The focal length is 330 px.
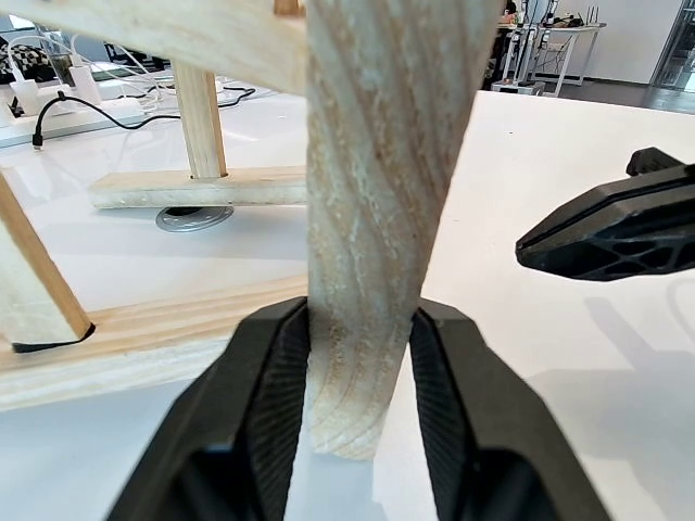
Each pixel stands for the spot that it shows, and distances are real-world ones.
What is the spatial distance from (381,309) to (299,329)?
2.2 cm

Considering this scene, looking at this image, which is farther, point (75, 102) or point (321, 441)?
point (75, 102)

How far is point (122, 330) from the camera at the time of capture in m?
0.129

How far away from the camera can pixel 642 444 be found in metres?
0.124

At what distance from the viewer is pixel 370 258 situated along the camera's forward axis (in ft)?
0.252

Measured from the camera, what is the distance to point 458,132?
63 millimetres

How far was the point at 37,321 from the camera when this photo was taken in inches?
4.65

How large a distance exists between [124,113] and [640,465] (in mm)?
741

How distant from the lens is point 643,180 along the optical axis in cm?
11.4

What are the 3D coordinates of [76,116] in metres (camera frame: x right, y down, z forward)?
(-0.445, -0.268, 0.523)

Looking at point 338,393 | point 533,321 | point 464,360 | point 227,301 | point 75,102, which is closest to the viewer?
point 464,360

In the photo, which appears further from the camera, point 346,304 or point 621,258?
point 621,258

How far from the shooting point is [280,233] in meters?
0.252

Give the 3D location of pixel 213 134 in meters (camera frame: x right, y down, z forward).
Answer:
(-0.110, -0.117, 0.257)

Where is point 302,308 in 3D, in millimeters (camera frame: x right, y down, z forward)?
(-14, 7, 86)

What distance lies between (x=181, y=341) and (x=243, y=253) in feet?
0.386

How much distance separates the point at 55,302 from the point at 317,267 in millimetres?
103

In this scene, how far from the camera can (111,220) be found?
278mm

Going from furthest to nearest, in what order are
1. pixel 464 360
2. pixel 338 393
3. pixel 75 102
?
pixel 75 102, pixel 338 393, pixel 464 360

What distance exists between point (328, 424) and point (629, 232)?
0.117 metres

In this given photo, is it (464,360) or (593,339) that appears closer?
(464,360)

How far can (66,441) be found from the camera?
12.7 centimetres

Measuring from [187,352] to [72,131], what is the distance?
0.611 meters
